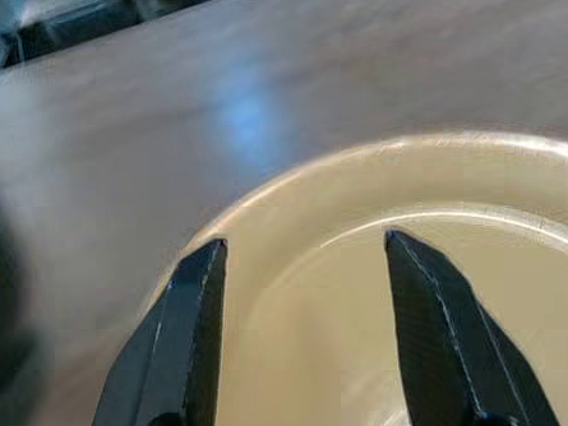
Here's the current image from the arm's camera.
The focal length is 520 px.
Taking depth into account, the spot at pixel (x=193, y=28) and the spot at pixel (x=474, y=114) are 12.1 in apart.
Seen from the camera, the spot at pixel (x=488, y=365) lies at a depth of 2.9 in.
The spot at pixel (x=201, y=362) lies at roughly 3.1 in from the camera.
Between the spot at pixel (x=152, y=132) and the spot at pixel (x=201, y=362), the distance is 11.2 in.
